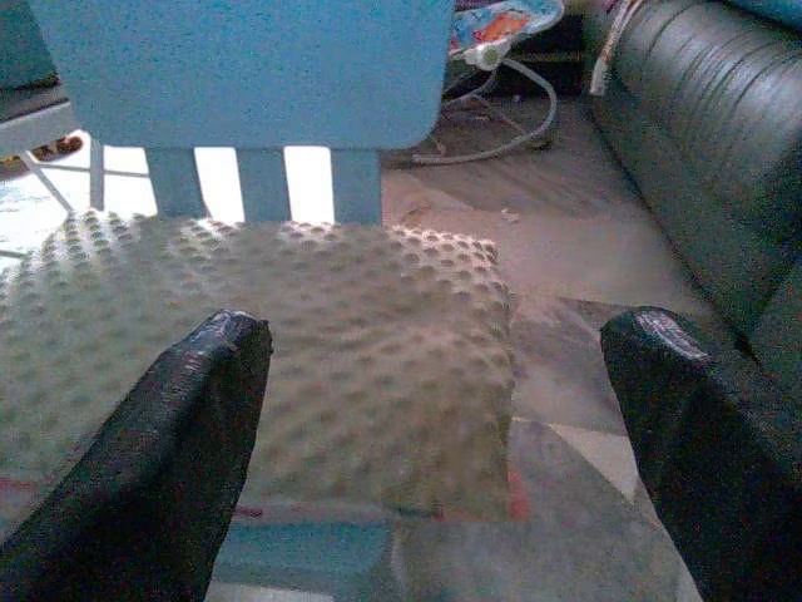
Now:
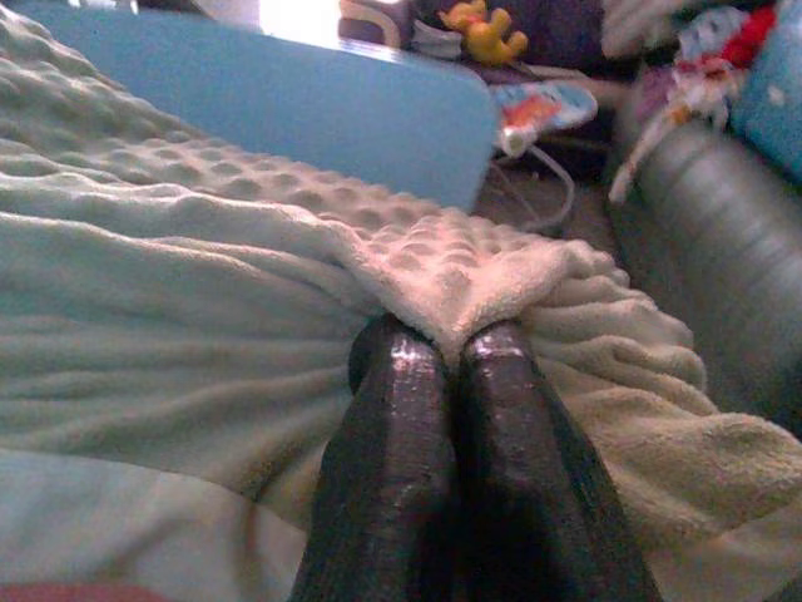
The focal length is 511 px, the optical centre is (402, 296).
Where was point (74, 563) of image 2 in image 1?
out of view
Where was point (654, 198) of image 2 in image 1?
[631, 76]
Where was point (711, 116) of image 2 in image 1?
out of view
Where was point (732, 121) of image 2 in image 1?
out of view
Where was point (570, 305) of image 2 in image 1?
out of view
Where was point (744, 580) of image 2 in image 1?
out of view
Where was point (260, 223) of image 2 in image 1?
out of view
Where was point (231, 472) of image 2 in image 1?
out of view
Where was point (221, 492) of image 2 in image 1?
out of view
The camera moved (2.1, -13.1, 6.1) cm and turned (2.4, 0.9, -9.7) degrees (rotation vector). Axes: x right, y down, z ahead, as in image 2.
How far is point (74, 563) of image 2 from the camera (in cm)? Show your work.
Match in image 1: out of view, so can't triangulate
Estimated depth ≈ 7.5 cm
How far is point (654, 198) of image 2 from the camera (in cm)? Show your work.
Match in image 1: (631, 76)
Lens distortion: small
With the camera's turn undone = (631, 76) rotated by (-2.4, -0.9, 9.7) degrees = (649, 142)
Parallax in y = 142 − 198 = -56 px
Pixels from centre = 142 − 296 = -154 px
Depth = (focal length × move down − pixels from centre × move ahead) ÷ parallax = (511 × (-13.1) − (-154) × 6.1) ÷ (-56) = (-6694.1 − (-939.4)) ÷ (-56) = -5754.7 ÷ (-56) = 102.8 cm
